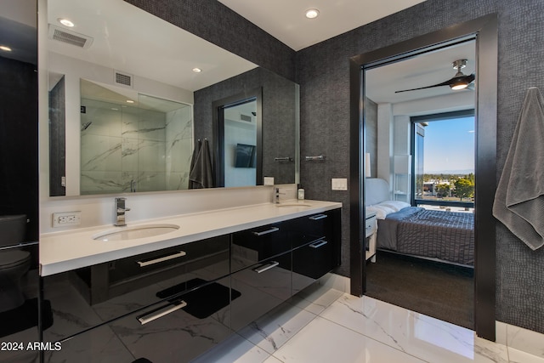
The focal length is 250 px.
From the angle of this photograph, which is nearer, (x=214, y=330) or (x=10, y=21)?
(x=10, y=21)

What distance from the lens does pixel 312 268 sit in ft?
7.15

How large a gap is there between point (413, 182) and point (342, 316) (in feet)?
10.2

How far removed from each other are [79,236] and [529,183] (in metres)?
2.67

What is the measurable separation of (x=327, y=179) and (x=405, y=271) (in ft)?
5.02

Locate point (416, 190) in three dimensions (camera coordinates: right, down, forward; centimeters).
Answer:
(247, 15, 428)

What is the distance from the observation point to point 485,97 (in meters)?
1.76

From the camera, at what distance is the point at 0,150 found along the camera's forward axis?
82 cm

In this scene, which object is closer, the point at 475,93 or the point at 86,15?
the point at 86,15

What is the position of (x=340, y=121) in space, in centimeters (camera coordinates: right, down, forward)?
(69, -60, 250)

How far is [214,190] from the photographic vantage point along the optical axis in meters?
2.11

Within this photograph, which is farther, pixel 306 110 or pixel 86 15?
pixel 306 110

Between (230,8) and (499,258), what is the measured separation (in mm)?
2829

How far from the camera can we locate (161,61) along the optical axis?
1754 millimetres

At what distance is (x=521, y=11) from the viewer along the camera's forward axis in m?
1.67

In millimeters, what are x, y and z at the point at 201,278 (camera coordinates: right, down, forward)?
(-381, 526, 1356)

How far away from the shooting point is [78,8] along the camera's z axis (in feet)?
4.55

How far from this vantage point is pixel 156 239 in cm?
119

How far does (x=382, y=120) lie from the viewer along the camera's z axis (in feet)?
15.0

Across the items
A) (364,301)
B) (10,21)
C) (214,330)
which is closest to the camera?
(10,21)

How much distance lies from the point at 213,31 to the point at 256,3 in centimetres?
42

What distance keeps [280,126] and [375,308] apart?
196cm

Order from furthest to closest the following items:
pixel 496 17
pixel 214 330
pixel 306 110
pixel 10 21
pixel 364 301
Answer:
1. pixel 306 110
2. pixel 364 301
3. pixel 496 17
4. pixel 214 330
5. pixel 10 21
